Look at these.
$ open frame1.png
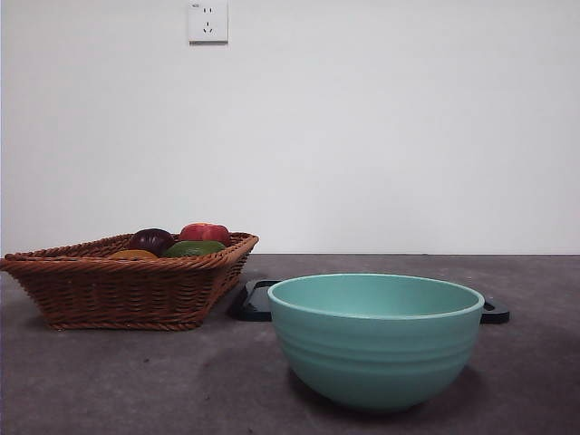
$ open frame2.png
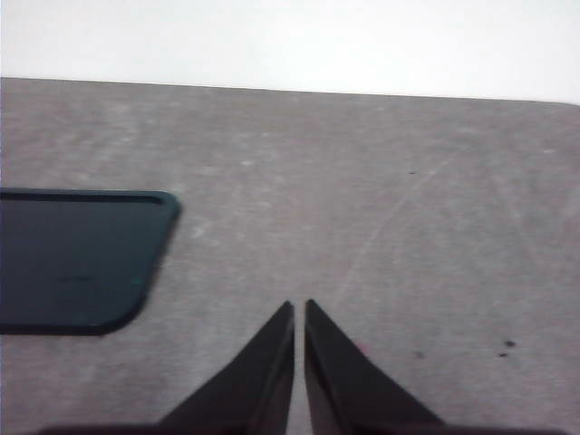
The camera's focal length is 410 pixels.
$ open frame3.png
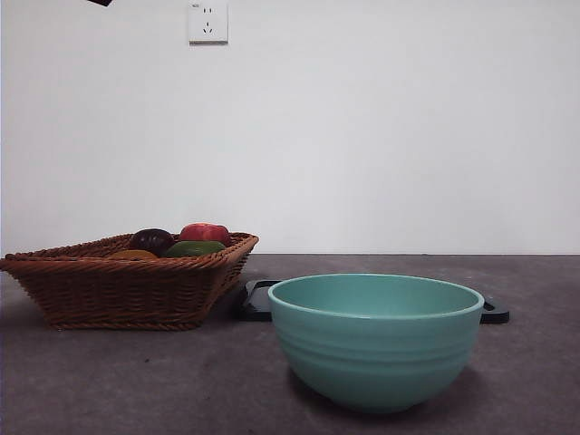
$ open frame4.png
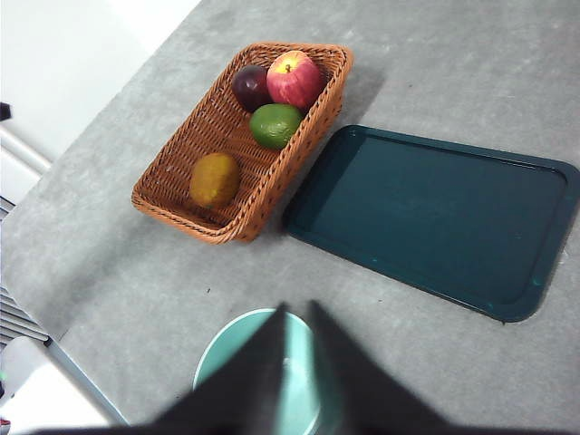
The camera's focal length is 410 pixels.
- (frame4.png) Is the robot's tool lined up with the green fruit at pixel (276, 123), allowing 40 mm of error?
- Yes.
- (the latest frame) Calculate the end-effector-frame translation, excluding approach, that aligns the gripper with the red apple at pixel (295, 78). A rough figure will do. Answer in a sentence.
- Jog 3 mm to the left and 48 mm up.
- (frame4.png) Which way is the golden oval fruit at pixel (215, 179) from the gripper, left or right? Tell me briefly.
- Left, I think.
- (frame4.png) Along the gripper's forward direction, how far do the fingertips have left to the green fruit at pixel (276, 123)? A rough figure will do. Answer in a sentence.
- It's 382 mm.
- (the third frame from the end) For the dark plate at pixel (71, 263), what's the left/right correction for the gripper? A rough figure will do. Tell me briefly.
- Looks like 165 mm to the left.
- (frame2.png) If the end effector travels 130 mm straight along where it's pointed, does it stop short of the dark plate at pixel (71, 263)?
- Yes.
